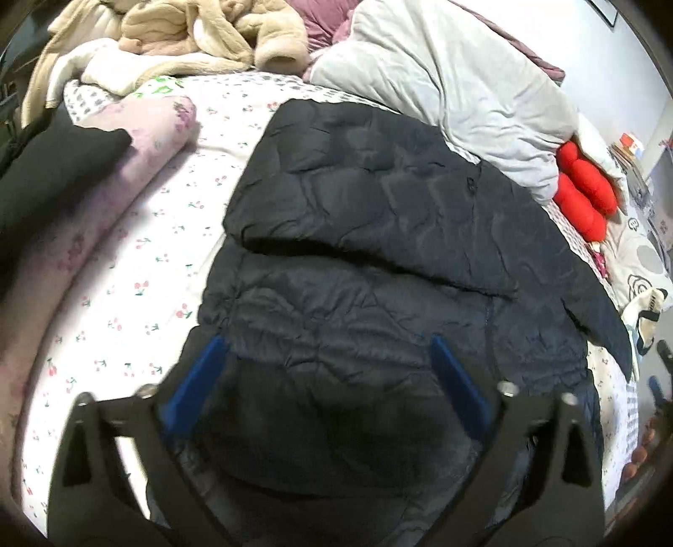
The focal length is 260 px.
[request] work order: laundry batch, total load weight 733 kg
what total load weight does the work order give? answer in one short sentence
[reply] the work order gives a total load weight of 733 kg.
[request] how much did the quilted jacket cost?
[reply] can't tell from the photo
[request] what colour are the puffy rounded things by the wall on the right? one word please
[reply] red
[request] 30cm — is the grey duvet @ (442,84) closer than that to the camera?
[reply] no
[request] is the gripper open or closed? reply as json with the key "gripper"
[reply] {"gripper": "open"}
